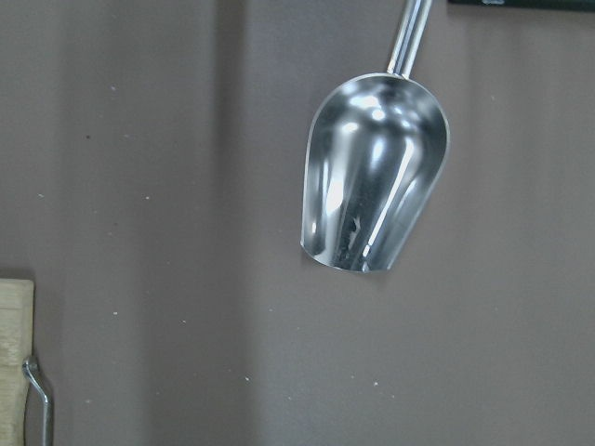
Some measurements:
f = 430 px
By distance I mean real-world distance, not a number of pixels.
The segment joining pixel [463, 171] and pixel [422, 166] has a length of 0.050 m.
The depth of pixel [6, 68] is 0.344 m.
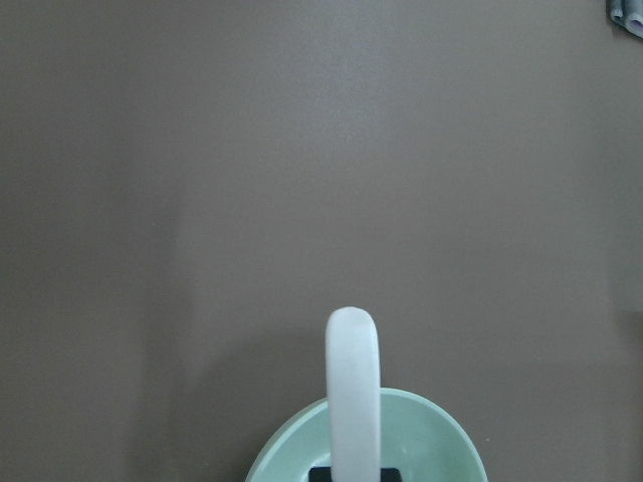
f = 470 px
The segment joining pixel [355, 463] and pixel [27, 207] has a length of 0.208 m.
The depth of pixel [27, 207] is 0.236 m.
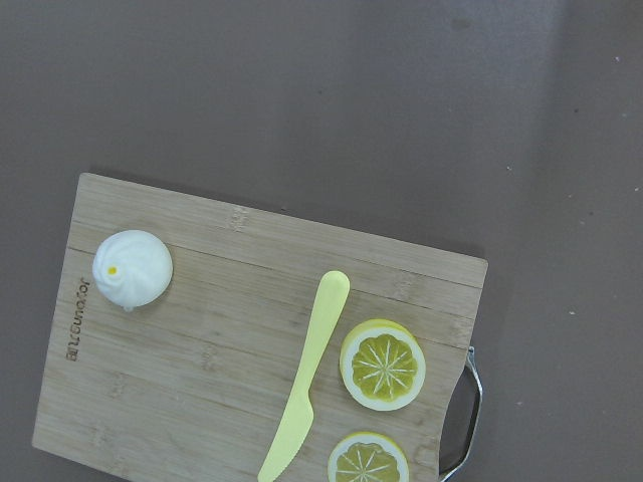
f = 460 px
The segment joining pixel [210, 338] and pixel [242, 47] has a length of 0.234 m.
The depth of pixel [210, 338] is 0.363 m.
